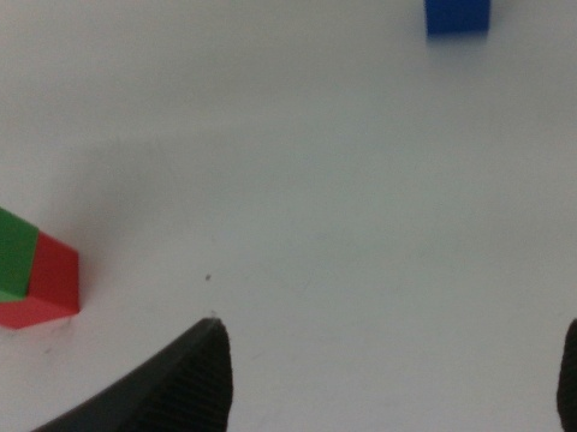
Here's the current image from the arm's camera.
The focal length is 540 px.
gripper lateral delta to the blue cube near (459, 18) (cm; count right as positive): 7
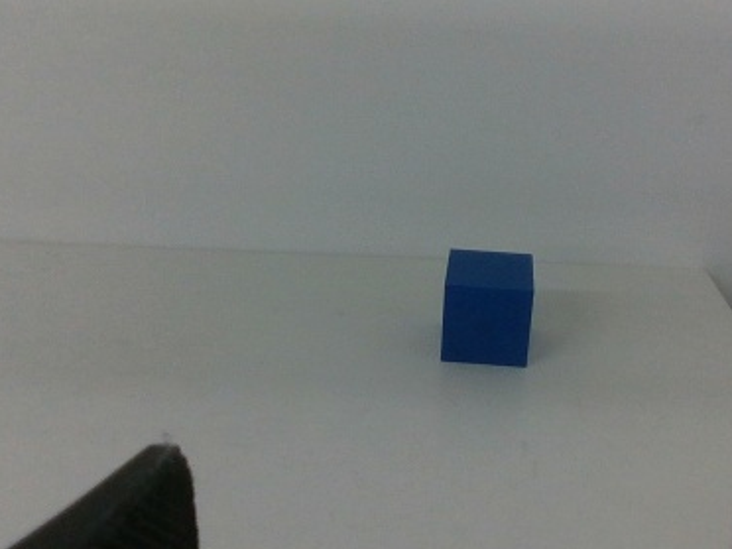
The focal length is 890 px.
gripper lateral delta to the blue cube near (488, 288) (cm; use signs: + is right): 3
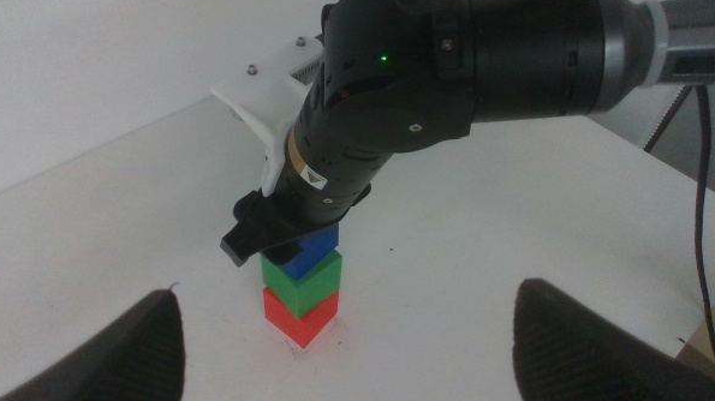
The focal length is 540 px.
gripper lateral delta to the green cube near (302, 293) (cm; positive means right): -3
